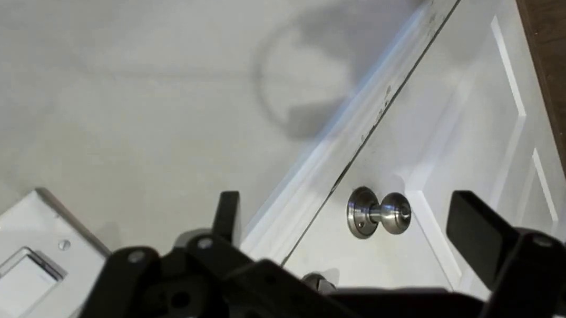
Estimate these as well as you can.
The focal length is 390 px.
The distance of pixel (333, 231) from the door knob near (395, 212) is about 80 millimeters.
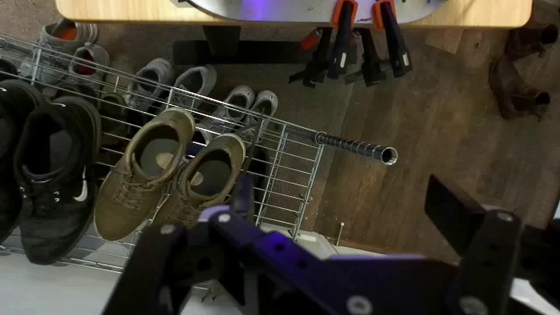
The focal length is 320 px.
The distance of pixel (29, 239) from pixel (124, 205) is about 180 millimeters.
